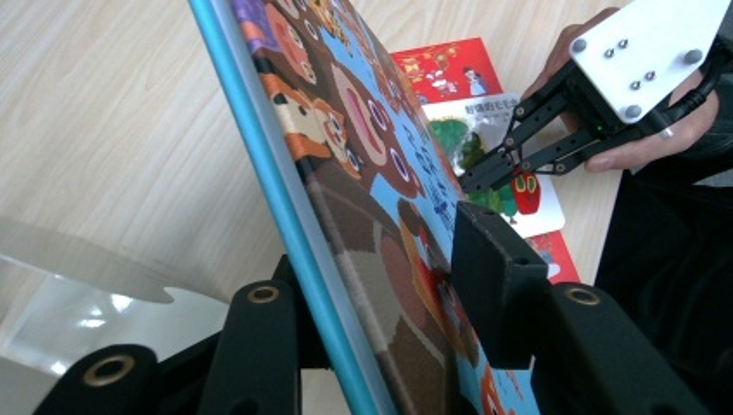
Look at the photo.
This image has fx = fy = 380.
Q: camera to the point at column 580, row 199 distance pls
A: around 33.7 centimeters
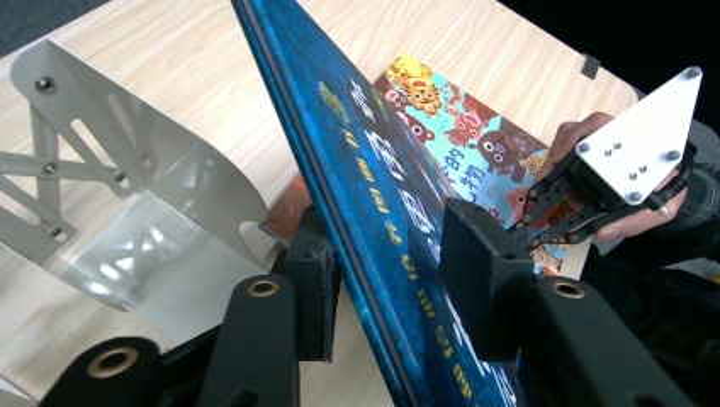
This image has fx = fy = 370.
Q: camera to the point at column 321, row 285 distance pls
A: around 7.3 centimeters
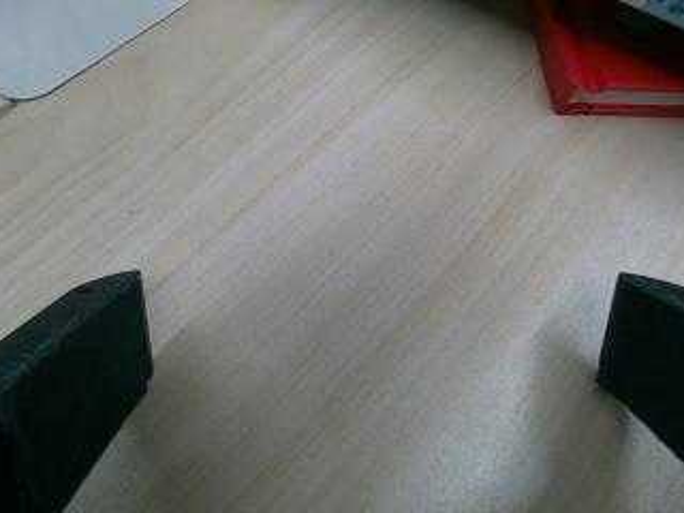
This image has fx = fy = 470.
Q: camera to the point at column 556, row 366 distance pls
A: around 9.8 centimeters
